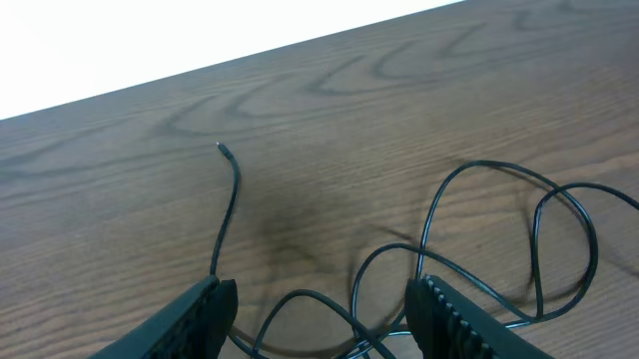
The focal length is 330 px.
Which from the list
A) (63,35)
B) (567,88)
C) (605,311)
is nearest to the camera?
(605,311)

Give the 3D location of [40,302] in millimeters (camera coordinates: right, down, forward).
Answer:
(-273, 119, 312)

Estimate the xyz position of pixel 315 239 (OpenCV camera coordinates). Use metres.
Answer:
(-0.007, 0.061, 0.332)

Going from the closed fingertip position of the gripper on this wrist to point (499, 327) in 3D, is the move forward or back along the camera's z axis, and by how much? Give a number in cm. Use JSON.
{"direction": "back", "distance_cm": 3.0}

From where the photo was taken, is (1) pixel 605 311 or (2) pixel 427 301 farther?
(1) pixel 605 311

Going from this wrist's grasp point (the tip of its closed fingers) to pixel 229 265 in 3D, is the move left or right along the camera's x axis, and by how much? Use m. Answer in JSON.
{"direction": "left", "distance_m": 0.091}

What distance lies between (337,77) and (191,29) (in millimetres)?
207

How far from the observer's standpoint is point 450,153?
38.0cm

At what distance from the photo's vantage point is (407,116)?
0.41 m

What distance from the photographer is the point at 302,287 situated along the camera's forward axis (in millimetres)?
308

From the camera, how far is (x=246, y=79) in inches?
18.25

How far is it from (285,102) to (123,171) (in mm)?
218

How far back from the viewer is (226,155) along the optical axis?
1.287ft

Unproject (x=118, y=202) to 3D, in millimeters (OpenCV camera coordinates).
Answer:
(-232, 26, 367)

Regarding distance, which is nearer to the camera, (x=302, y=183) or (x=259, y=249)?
(x=259, y=249)

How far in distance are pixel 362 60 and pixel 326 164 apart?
18.8cm

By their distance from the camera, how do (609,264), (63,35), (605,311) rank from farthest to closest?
1. (63,35)
2. (609,264)
3. (605,311)

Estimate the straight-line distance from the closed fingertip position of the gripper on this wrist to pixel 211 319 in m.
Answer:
0.03

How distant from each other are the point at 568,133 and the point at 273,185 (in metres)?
0.36

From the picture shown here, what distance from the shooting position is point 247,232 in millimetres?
340

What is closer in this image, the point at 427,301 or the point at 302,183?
the point at 427,301

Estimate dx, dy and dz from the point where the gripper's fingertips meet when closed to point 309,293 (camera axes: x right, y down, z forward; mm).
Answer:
(-11, 72, 208)

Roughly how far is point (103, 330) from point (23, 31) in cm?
35.0

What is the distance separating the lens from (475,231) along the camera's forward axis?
0.33 meters

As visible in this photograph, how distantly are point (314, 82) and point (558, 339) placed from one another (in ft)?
1.28

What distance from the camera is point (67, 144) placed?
416mm

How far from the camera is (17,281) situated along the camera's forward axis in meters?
0.32
